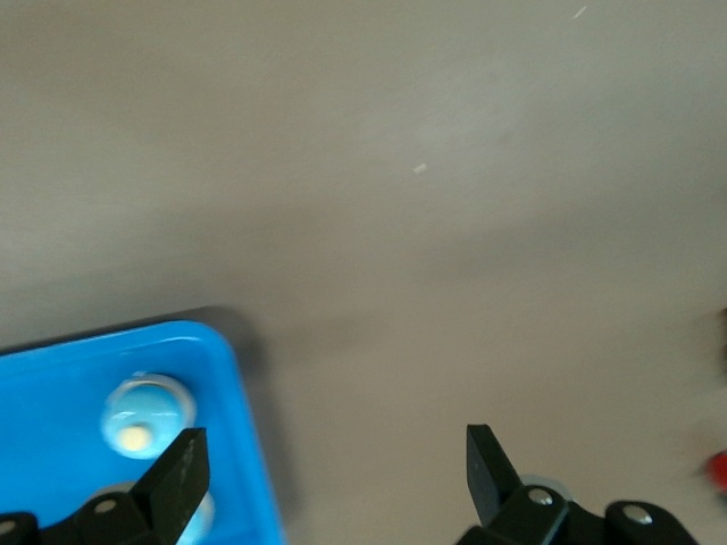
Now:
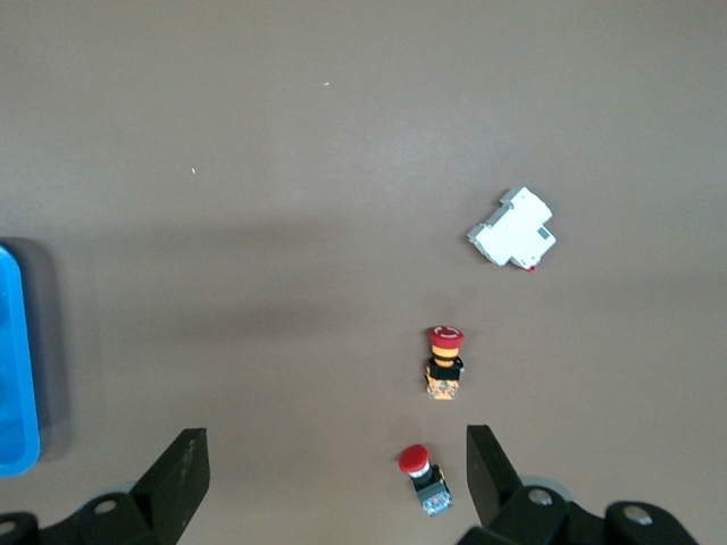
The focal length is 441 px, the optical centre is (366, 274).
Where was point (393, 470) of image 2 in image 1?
[693, 487]
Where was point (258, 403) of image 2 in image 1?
[527, 444]
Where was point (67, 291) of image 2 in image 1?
[276, 358]
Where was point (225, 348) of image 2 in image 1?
[482, 385]
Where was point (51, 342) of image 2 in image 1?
[265, 426]
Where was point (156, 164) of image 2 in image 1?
[370, 167]
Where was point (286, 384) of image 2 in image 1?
[560, 413]
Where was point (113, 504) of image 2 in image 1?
on the gripper
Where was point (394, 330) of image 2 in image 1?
[685, 319]
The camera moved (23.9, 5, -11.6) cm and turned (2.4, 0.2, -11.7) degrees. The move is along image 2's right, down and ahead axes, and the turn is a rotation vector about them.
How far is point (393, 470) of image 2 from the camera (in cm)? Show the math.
Match in image 1: (693, 487)
Lens distortion: small
With the camera's turn undone = (693, 487) rotated by (-2.4, -0.2, 11.7) degrees = (646, 573)
Parallax in x = 646 - 393 = 253 px
Pixels from centre = 646 - 366 = 280 px
Depth = (focal length × move right - pixels from centre × move ahead) / parallax = (441 × 23.9 - 280 × (-11.6)) / 253 = (10539.9 - (-3248)) / 253 = 13787.9 / 253 = 54.5 cm
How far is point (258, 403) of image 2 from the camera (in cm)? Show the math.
Match in image 1: (527, 444)
Lens distortion: small
With the camera's turn undone = (527, 444) rotated by (-2.4, -0.2, 11.7) degrees = (488, 495)
Parallax in x = 488 - 258 = 230 px
Pixels from centre = 488 - 366 = 122 px
Depth = (focal length × move right - pixels from centre × move ahead) / parallax = (441 × 23.9 - 122 × (-11.6)) / 230 = (10539.9 - (-1415.2)) / 230 = 11955.1 / 230 = 52.0 cm
